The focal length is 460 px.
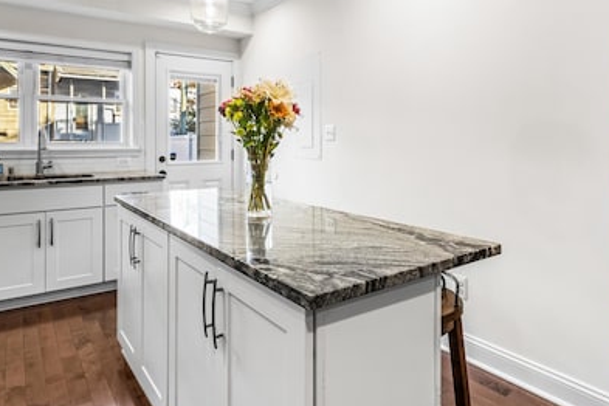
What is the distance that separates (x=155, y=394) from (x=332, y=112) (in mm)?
2267

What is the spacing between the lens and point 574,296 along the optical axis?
213 centimetres

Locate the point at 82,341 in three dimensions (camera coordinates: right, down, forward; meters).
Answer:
(-1.36, 0.84, 2.90)

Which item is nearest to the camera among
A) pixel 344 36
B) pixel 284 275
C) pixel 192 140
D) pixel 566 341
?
pixel 284 275

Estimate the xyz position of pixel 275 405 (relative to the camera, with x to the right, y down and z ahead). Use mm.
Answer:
(-73, 493, 1184)

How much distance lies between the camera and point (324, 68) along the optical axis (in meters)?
3.54

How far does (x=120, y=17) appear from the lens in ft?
12.8

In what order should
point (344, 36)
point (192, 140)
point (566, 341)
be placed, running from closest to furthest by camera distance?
point (566, 341) < point (344, 36) < point (192, 140)

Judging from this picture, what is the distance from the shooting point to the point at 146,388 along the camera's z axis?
2.19m

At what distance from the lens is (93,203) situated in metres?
3.61

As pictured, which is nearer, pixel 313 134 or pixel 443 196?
pixel 443 196

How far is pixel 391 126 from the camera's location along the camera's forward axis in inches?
117

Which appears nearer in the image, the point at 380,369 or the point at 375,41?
the point at 380,369

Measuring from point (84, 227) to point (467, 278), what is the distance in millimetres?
2819

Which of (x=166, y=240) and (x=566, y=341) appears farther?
(x=566, y=341)

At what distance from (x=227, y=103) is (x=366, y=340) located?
108 centimetres

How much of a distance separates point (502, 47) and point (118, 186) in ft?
9.76

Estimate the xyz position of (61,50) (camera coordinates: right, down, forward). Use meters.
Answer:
(-2.11, -1.33, 3.85)

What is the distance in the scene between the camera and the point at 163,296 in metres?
1.91

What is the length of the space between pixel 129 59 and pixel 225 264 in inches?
137

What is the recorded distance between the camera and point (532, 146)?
7.24 ft

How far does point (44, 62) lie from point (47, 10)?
0.44m

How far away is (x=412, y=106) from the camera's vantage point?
9.22ft
